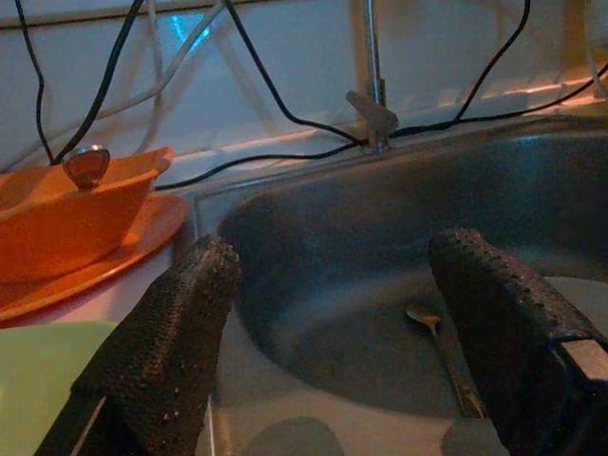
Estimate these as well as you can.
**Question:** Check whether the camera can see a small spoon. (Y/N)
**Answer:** Y

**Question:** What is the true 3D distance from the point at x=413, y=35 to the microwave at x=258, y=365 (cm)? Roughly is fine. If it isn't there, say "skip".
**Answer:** skip

